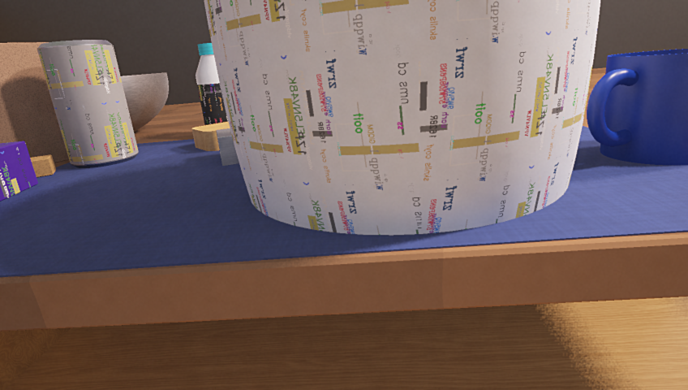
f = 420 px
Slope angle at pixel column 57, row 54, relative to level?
roughly 90 deg
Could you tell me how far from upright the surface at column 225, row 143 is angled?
roughly 0 deg
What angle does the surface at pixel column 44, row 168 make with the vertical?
roughly 0 deg
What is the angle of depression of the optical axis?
roughly 18 deg
